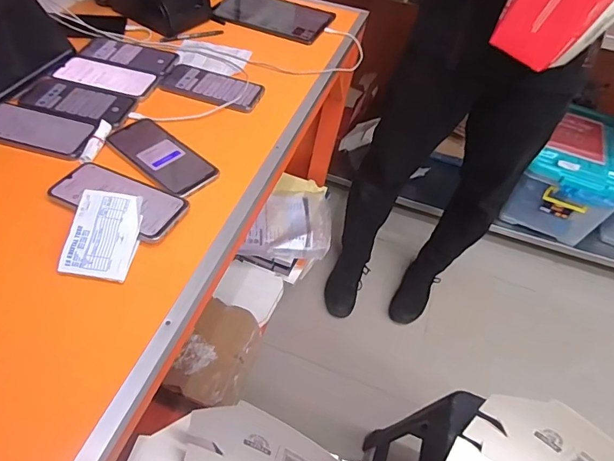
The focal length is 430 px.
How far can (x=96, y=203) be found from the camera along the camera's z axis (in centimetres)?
49.3

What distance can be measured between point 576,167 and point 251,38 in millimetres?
1180

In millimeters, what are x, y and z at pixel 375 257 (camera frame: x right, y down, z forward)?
(231, 96, 1534)

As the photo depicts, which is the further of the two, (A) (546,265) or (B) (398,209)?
(A) (546,265)

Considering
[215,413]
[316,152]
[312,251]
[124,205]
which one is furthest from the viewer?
[316,152]

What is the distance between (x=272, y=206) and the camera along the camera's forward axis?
127.2cm

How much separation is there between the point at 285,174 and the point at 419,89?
45.2cm

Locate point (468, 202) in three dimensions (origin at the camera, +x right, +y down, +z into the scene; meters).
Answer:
(0.466, -0.082, 1.306)

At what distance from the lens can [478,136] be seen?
46.58 inches

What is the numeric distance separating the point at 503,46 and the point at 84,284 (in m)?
0.907

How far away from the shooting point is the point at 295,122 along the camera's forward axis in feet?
2.296

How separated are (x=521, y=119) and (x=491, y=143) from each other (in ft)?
0.287

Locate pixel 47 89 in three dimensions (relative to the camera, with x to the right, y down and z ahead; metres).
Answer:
(-0.423, -0.229, 0.664)

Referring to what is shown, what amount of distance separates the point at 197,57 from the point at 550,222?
1359 millimetres

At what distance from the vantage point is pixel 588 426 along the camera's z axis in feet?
2.077

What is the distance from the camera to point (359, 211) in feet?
4.569

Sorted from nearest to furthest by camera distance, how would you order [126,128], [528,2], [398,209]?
[126,128] → [528,2] → [398,209]

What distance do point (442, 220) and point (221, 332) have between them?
0.814 m

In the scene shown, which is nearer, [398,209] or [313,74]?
[313,74]

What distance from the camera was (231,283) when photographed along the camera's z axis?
46.28 inches

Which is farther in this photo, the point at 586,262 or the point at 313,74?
the point at 586,262

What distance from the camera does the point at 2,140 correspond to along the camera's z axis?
0.575m

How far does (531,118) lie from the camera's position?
3.661ft
